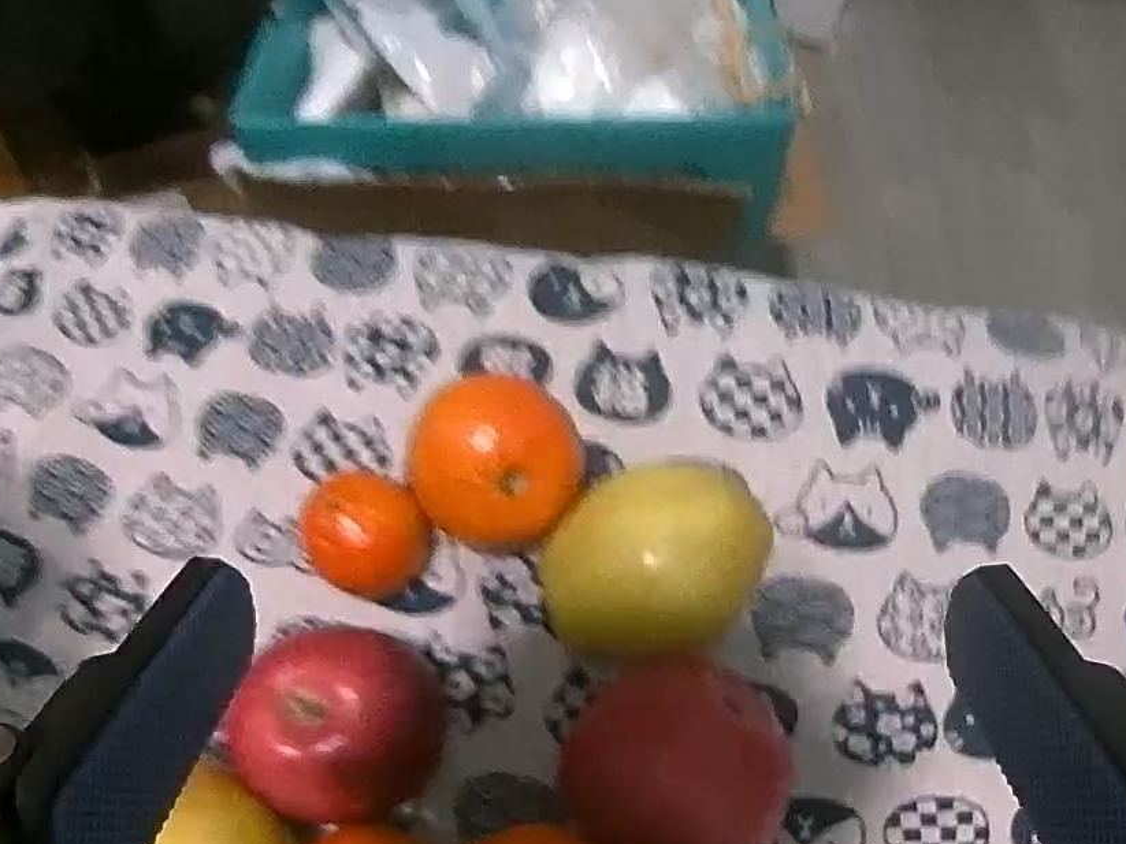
Which is nearer to bumping into the bottom border of the picture: the tangerine at 494,454 or the dark red apple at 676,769? -> The dark red apple
If a sheet were pulled sideways across the picture so it covered the dark red apple before the tangerine at 494,454, which side would it come from, right or left? -> Right
Does moving the dark red apple leftward, as the camera sees it, eat into the gap between it and the tangerine at 494,454? -> Yes
